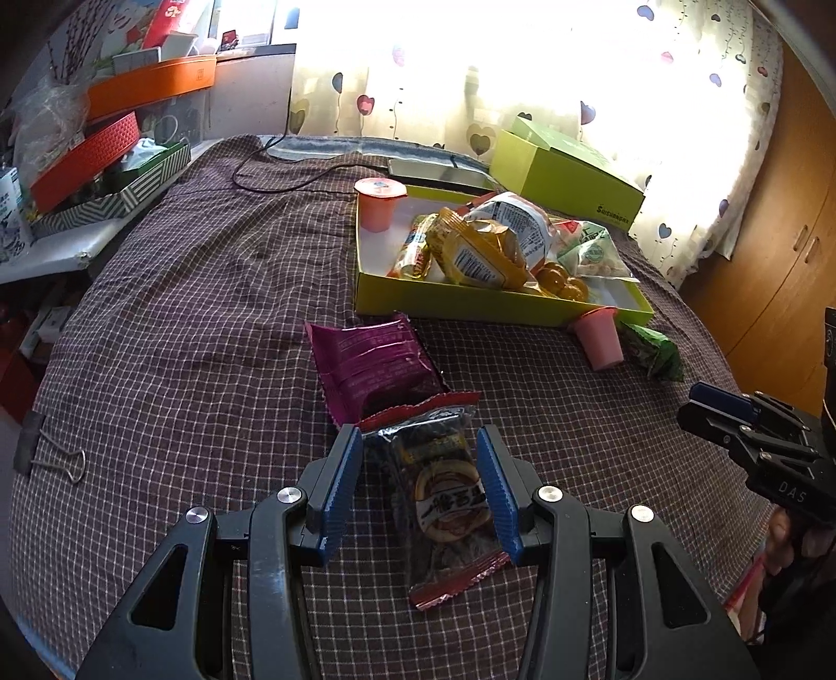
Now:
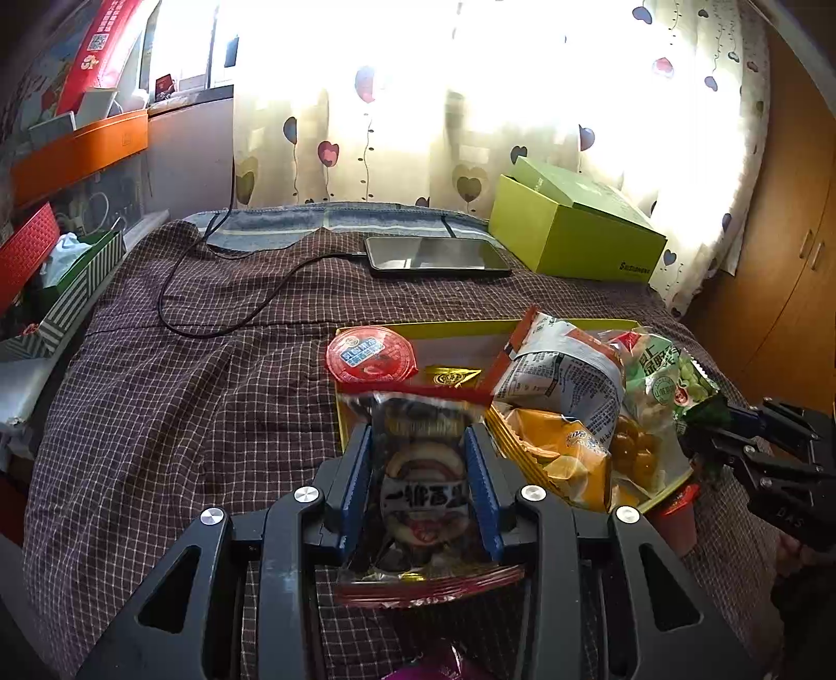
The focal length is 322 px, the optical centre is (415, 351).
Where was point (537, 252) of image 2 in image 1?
[520, 184]
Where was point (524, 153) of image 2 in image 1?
[528, 118]
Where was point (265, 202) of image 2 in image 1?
[312, 134]
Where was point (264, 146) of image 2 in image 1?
[315, 92]
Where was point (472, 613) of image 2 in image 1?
[423, 333]
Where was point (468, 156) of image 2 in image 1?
[480, 117]
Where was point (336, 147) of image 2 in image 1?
[372, 100]
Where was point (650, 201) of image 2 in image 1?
[645, 176]
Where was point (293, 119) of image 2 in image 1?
[340, 74]
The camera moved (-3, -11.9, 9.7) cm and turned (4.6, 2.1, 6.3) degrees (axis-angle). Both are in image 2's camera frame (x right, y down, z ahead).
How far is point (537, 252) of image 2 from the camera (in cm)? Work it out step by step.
In image 1: (520, 184)
Lens distortion: too large to triangulate
Depth: about 36.5 cm
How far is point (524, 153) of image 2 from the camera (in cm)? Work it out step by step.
In image 1: (528, 118)
Lens distortion: too large to triangulate
Depth: about 50.1 cm
